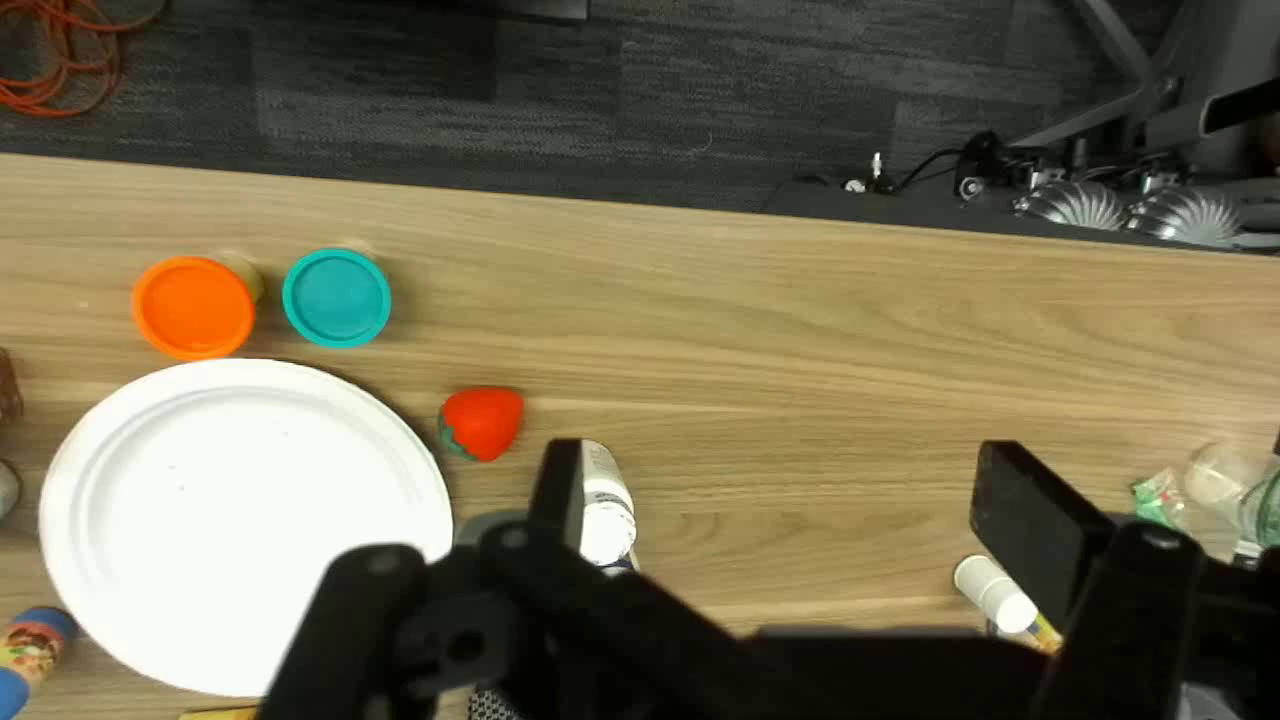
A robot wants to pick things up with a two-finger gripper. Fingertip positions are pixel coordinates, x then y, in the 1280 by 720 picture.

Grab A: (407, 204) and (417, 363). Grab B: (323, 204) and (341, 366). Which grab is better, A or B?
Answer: B

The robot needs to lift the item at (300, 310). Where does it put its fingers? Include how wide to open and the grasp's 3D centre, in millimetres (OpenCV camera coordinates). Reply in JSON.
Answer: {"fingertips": [[288, 243], [402, 330]], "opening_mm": 72, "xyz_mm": [-159, -41, 393]}

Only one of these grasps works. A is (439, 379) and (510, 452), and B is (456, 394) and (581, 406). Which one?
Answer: A

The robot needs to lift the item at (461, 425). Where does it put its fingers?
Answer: [[422, 414], [539, 413]]

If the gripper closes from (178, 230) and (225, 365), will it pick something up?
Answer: Yes

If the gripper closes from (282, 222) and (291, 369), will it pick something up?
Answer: No

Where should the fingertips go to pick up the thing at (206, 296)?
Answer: [[162, 237], [261, 353]]

